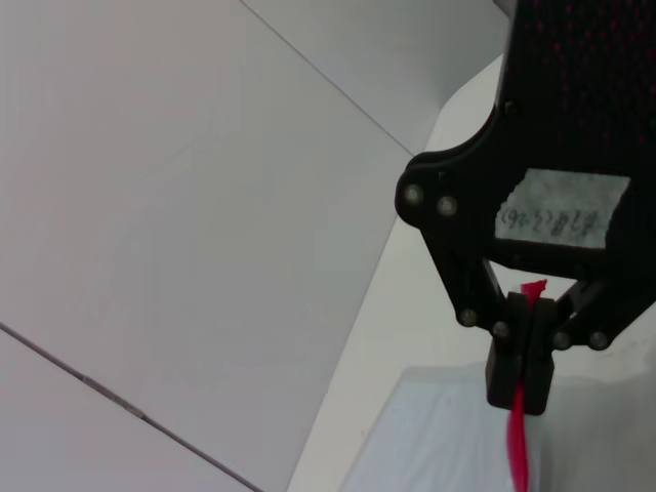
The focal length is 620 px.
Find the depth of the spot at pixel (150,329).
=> 46.9cm
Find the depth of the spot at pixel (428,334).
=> 44.2cm
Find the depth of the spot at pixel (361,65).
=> 70.4cm
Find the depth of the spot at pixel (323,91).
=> 65.7cm
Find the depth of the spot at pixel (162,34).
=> 56.3cm
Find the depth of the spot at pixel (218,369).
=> 49.0cm
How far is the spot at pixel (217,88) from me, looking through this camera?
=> 57.9cm
